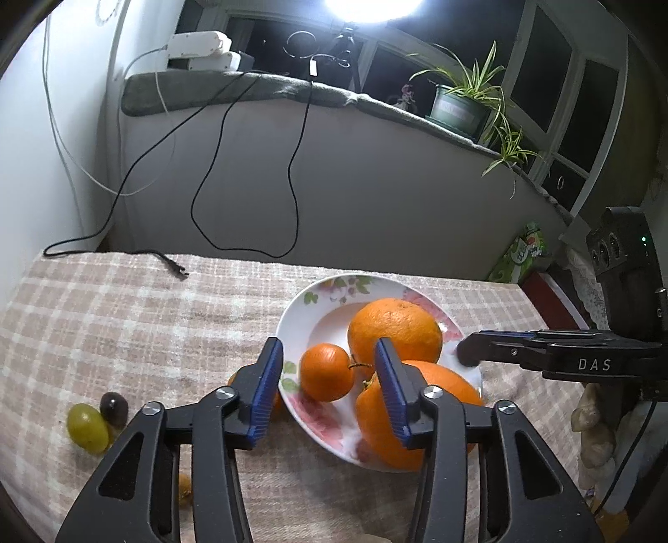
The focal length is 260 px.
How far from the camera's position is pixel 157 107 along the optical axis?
298mm

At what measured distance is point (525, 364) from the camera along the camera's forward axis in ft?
0.387

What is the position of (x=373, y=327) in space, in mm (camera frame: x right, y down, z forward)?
(30, 33, 169)

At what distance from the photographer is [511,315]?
335mm

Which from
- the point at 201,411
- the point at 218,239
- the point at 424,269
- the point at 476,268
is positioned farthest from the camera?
the point at 476,268

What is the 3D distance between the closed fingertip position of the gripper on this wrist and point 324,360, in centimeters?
2.5

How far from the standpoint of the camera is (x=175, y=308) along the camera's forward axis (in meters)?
0.198

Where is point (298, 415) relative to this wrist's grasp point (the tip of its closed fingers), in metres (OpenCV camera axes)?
(-0.018, 0.046, 0.004)

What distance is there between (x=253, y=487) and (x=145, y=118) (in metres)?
0.541

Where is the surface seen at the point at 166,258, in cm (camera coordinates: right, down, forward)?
(-17.0, -2.0, 23.0)

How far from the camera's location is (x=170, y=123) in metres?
0.330

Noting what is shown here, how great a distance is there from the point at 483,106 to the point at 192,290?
27.85 inches

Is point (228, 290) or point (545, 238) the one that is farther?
point (545, 238)

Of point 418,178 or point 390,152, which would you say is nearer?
point 390,152

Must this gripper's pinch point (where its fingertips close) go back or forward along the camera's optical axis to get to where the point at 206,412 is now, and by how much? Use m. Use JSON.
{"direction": "back", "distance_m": 0.065}

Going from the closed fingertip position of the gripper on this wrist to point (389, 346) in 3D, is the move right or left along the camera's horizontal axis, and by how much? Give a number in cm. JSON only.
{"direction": "right", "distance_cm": 2.7}

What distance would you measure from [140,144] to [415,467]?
0.583 meters

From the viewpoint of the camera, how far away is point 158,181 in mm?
395

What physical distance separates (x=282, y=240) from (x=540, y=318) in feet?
1.864

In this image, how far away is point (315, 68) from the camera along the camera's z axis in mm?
355

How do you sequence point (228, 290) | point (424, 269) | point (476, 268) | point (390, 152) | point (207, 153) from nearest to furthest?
1. point (228, 290)
2. point (207, 153)
3. point (390, 152)
4. point (424, 269)
5. point (476, 268)

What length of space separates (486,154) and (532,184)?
27.0 centimetres

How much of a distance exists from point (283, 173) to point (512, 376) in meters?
0.501

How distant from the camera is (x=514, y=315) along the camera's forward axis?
33.9 cm

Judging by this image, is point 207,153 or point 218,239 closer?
point 207,153

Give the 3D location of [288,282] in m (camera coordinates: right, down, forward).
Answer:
(-0.042, 0.005, 0.263)

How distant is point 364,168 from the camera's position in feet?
1.612
